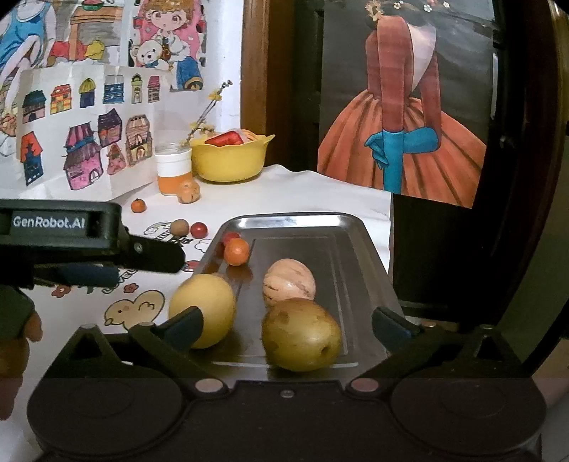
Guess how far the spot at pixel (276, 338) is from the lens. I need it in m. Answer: Its depth is about 0.159 m.
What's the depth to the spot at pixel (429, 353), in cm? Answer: It's 6.8 cm away.
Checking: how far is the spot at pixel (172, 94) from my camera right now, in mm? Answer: Estimated at 496 mm.
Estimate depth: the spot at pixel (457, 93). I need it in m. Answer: 0.623 m, roughly.
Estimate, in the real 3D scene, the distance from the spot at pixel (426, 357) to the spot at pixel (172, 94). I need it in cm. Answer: Estimated: 64.9 cm.
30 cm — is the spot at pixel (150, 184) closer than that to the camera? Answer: No
